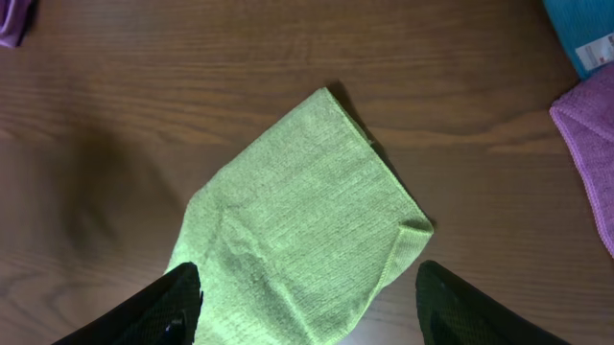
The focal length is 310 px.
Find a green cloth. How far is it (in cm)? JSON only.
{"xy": [308, 228], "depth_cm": 31.5}
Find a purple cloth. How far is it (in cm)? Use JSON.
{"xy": [582, 110], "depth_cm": 24.5}
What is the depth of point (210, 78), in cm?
34.7
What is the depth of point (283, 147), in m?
0.319
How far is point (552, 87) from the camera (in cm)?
25.8
